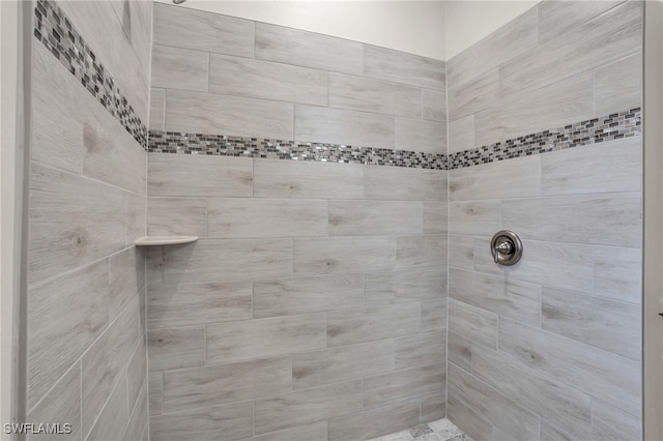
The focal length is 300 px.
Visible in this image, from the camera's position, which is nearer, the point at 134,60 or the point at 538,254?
the point at 134,60

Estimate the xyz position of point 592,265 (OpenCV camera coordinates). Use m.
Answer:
(0.94, 0.16, 1.09)

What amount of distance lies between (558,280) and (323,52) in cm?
145

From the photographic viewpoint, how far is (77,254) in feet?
2.01

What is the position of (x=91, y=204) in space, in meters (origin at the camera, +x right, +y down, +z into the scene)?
(-0.54, -0.04, 0.68)

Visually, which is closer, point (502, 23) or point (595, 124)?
point (595, 124)

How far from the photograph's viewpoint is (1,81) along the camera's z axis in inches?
15.5

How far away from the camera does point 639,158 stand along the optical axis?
3.18 feet

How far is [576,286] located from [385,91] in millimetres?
1224

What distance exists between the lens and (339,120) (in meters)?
1.53

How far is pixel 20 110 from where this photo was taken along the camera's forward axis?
0.43m

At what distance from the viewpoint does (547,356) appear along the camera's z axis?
123 cm

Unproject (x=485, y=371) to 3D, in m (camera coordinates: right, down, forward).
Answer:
(0.76, 0.75, 1.51)

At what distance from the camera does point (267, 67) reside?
4.62ft

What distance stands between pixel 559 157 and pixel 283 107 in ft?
3.89

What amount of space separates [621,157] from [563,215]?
26 centimetres

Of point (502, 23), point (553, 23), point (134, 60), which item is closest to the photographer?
point (134, 60)

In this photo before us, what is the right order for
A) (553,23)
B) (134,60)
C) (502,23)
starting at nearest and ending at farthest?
(134,60) < (553,23) < (502,23)

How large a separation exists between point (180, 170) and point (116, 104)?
46cm

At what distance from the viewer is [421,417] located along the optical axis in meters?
1.70

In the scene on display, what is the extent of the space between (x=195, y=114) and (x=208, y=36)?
0.35 m

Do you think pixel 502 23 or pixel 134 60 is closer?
pixel 134 60

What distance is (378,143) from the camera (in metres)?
1.60
